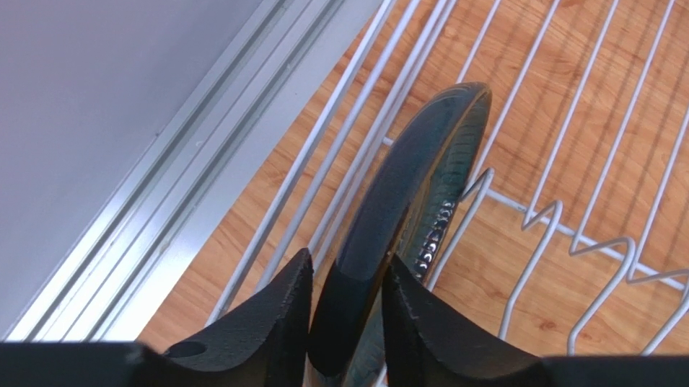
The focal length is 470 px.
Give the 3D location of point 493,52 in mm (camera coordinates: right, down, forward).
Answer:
(88, -84, 279)

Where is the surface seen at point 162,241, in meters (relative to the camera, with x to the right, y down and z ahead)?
(-0.103, 0.027, 0.264)

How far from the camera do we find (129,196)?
0.910 ft

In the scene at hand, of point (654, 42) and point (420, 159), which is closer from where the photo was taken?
point (420, 159)

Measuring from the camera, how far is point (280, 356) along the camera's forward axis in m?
0.081

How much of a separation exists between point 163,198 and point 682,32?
0.334m

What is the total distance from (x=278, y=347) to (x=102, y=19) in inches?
7.14

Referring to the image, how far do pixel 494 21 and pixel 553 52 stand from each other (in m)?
0.040

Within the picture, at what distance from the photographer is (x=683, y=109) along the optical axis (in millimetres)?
279

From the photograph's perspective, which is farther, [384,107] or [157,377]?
[384,107]

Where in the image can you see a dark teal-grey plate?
(423,174)

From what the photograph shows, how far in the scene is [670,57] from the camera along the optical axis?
0.286 meters

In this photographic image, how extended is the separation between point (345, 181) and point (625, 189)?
6.34 inches

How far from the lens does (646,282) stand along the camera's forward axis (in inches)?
10.09

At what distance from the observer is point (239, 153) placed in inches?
10.90

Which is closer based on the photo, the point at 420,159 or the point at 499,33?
the point at 420,159

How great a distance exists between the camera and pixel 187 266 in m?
0.246

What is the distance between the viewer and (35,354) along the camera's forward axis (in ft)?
0.110
